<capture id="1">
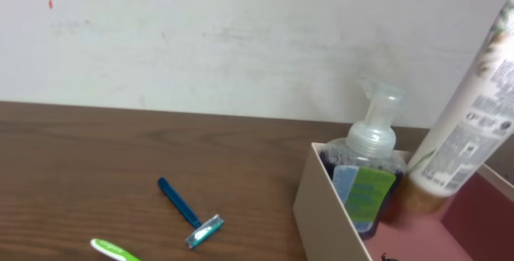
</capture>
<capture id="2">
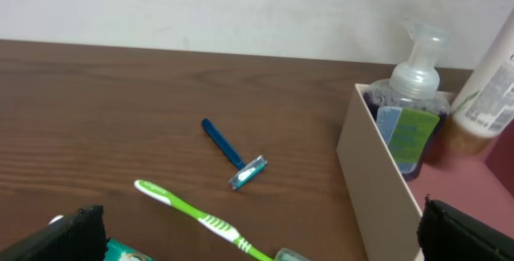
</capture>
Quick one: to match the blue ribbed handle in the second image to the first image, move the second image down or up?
down
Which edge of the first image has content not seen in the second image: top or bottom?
top
